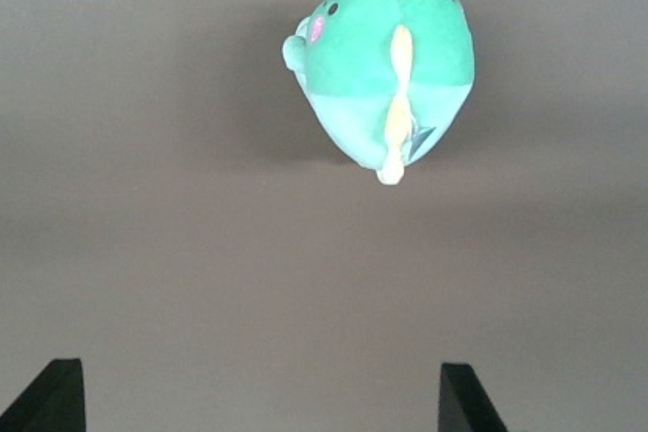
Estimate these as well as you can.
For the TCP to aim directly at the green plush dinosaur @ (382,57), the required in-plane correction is 5.4 cm to the right and 9.5 cm up.
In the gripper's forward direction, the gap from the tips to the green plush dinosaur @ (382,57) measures 18.3 cm.
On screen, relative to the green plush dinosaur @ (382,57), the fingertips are lower.
